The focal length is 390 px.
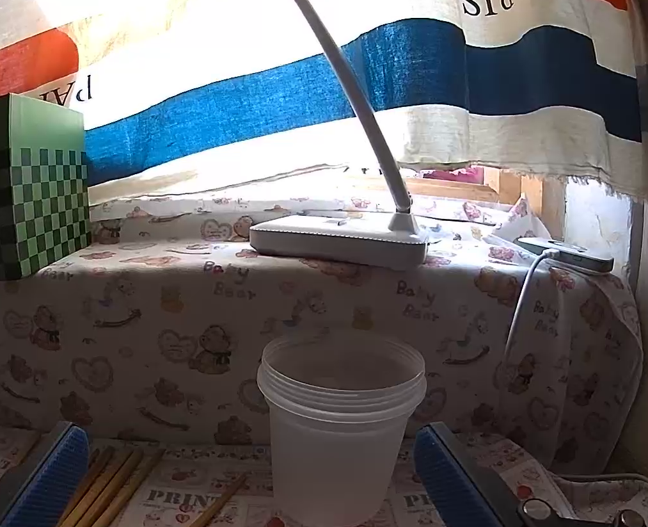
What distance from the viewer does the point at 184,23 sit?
0.32 meters

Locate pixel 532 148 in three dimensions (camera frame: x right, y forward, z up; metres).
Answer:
(0.175, 0.284, 0.097)

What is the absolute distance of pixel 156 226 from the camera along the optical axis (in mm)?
347

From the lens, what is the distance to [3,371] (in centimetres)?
23.6

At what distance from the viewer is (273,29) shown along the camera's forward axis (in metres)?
0.32

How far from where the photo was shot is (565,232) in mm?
415

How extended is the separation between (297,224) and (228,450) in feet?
0.59

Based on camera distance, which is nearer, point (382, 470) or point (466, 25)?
point (382, 470)

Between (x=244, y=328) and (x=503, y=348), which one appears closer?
(x=244, y=328)

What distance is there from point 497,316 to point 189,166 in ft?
0.98

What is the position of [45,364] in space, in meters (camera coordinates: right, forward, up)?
(-0.216, 0.243, -0.075)

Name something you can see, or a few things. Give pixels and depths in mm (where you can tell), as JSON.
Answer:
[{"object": "white desk lamp", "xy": [341, 237], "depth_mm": 268}, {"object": "white cable", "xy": [520, 301]}, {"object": "translucent plastic cup", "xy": [337, 429], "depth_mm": 180}, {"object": "cloth-covered ledge", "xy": [188, 289], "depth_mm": 251}]

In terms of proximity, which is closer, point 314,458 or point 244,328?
point 314,458

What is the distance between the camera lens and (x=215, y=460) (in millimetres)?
260

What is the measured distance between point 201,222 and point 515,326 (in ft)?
0.92

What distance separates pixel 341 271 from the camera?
0.27 metres

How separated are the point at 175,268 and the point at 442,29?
0.834ft

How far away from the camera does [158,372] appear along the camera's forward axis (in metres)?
0.26
